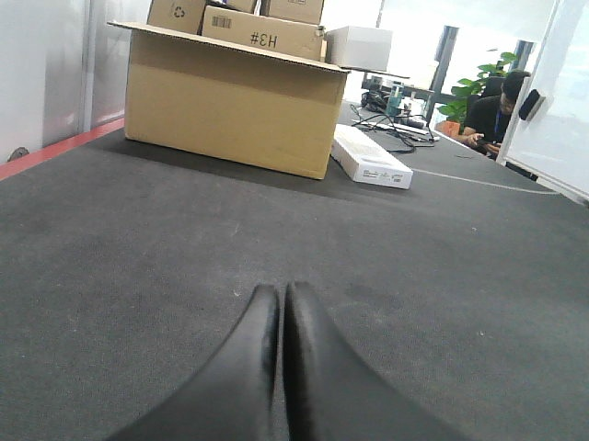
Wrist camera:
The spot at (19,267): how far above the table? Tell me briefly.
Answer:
Measured up from the table, the spot at (19,267) is at 0.0 cm.
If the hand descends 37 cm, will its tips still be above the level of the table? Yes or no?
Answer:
no
